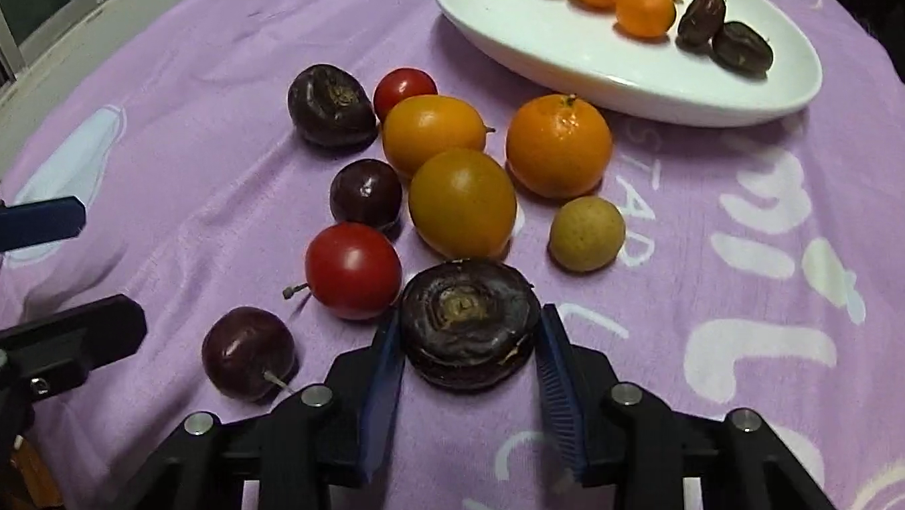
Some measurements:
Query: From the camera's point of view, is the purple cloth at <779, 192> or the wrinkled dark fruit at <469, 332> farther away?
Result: The purple cloth.
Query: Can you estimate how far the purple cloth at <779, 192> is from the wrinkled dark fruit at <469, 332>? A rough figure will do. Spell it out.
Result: Sixteen centimetres.
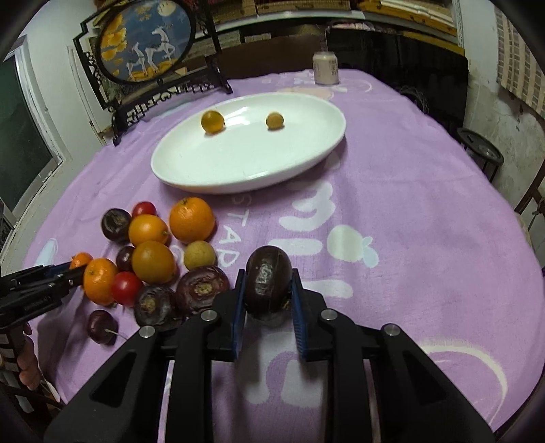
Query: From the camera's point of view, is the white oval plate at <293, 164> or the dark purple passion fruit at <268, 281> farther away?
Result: The white oval plate.
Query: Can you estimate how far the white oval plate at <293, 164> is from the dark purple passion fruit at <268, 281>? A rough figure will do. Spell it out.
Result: Ten centimetres.
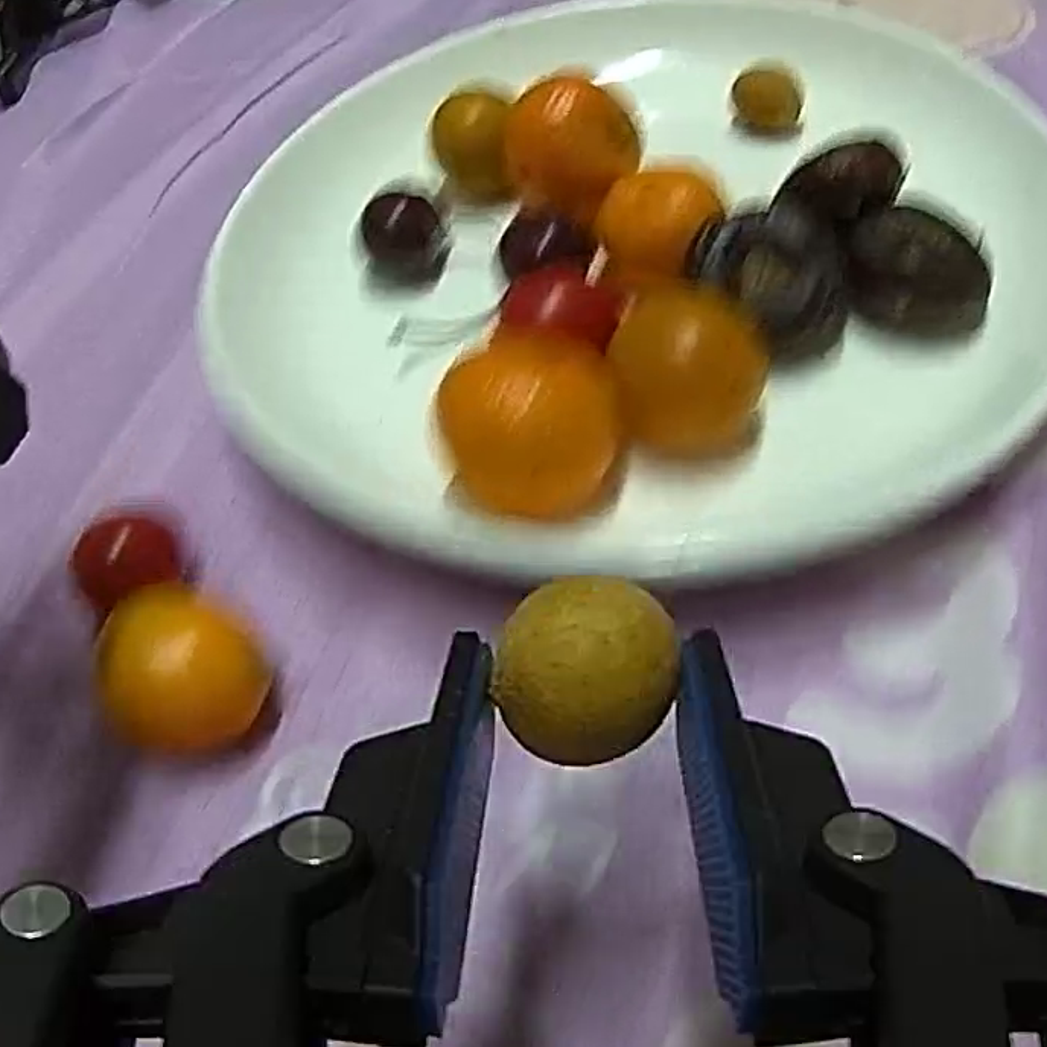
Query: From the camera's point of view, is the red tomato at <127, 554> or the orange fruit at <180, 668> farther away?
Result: The red tomato.
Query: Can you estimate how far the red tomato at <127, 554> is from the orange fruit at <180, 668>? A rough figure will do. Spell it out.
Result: Four centimetres.
